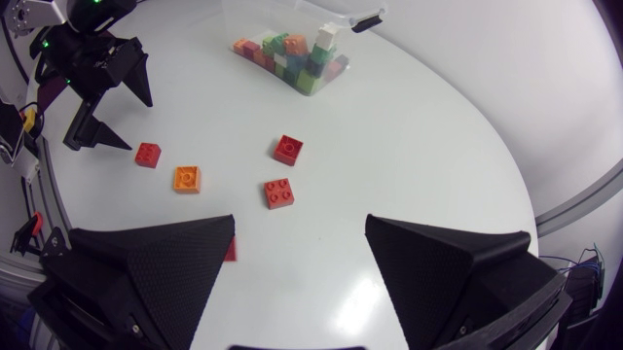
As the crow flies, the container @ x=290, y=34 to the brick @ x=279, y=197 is 0.246 metres.
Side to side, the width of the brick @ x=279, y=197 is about 0.032 metres.
